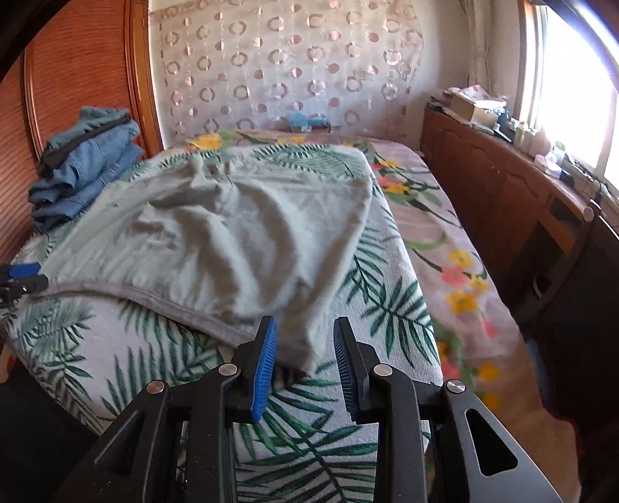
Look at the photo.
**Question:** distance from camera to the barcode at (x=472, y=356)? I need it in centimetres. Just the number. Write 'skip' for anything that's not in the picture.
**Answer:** skip

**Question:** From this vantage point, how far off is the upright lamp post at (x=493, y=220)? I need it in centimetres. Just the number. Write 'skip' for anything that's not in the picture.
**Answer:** skip

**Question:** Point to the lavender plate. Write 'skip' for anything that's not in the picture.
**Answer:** skip

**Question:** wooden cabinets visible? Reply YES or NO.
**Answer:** YES.

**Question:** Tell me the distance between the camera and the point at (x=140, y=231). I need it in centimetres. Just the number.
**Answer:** 24

